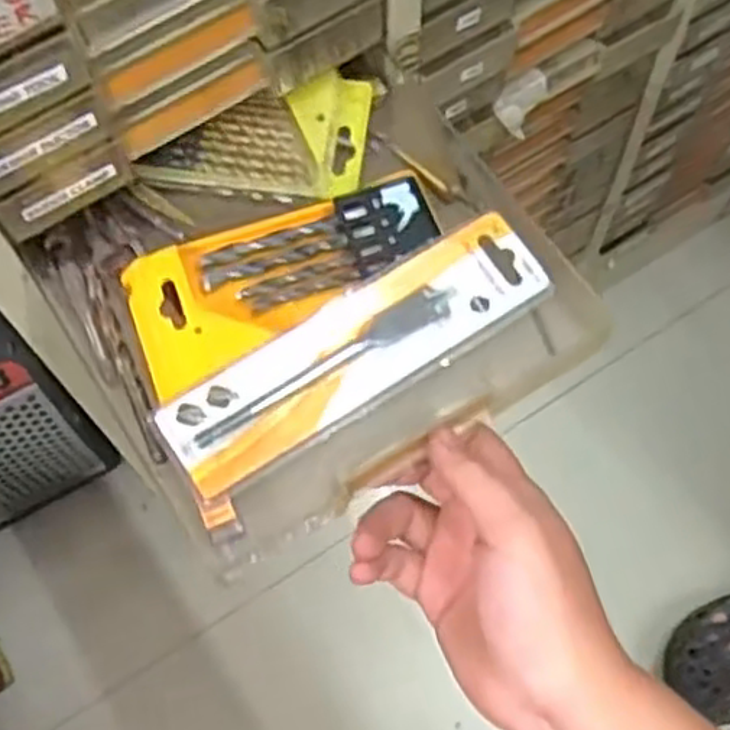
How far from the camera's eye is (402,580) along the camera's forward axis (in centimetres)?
45.5

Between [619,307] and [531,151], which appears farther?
[619,307]

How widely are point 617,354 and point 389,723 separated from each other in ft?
1.655

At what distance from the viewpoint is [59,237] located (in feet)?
1.641

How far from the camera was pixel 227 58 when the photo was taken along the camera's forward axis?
477 millimetres

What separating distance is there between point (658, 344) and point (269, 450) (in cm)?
79.2

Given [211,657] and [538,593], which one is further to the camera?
[211,657]

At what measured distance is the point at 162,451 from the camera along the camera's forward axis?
44.6 centimetres

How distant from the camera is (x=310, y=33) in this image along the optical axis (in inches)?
19.51

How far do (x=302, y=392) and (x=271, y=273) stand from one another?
0.077 m

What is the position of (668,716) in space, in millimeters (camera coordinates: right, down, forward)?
(126, 146, 371)

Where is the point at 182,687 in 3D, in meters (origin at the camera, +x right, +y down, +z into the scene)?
(-0.187, 0.331, 0.925)

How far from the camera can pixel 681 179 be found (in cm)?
97.5

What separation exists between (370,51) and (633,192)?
460mm

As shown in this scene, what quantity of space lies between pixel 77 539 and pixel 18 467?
10.9cm

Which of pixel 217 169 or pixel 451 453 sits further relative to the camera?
pixel 217 169

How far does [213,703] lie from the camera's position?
924 millimetres

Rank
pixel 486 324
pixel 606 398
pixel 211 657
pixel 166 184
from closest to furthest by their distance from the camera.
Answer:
pixel 486 324 → pixel 166 184 → pixel 211 657 → pixel 606 398

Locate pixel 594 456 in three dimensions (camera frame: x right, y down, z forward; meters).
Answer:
(0.261, 0.104, 1.034)

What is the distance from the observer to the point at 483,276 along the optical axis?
18.74 inches

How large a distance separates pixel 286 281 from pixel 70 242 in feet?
0.401

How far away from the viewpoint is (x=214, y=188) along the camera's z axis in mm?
521

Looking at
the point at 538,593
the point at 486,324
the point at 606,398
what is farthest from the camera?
the point at 606,398
